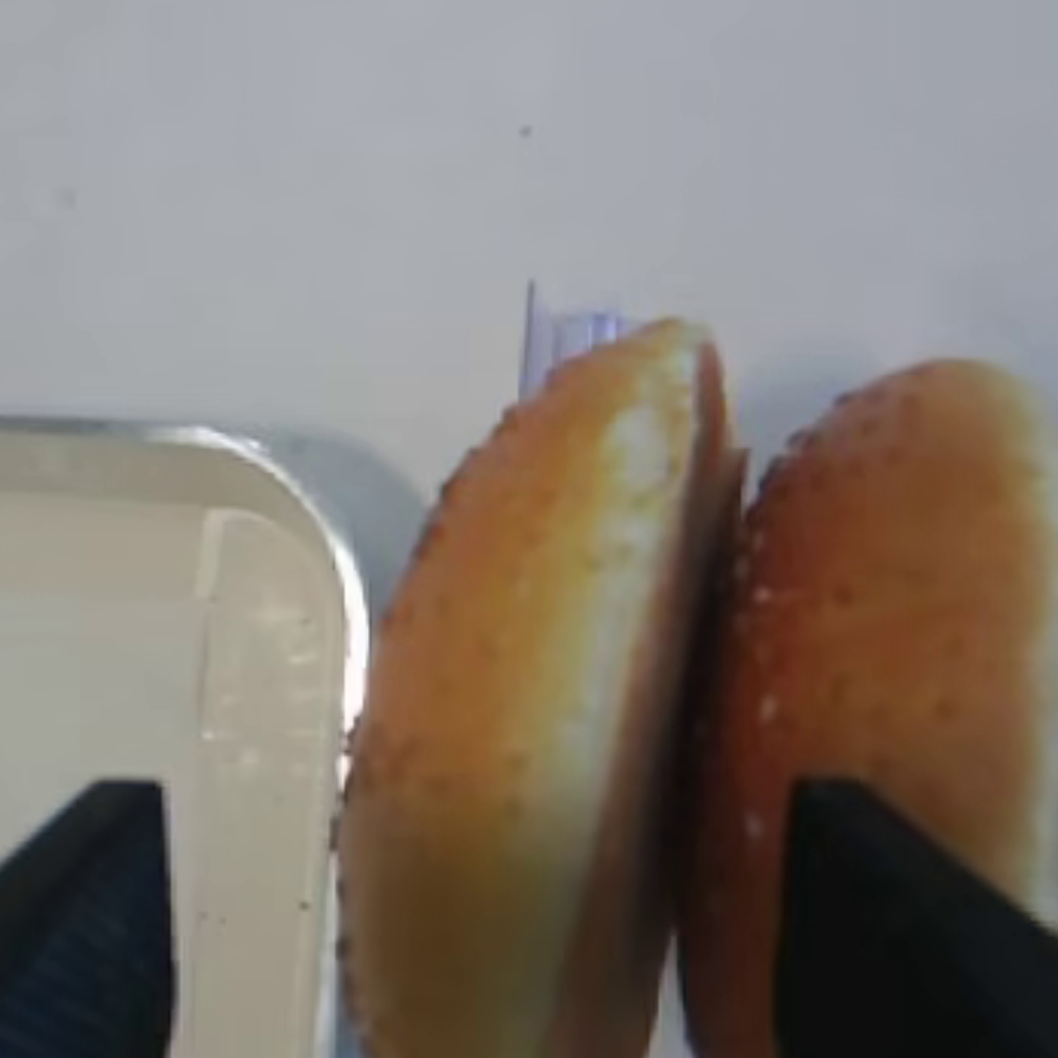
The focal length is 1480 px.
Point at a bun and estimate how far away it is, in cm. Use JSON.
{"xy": [507, 900], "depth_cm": 12.2}
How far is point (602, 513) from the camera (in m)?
0.13
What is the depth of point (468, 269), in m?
0.23
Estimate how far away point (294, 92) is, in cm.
23.8
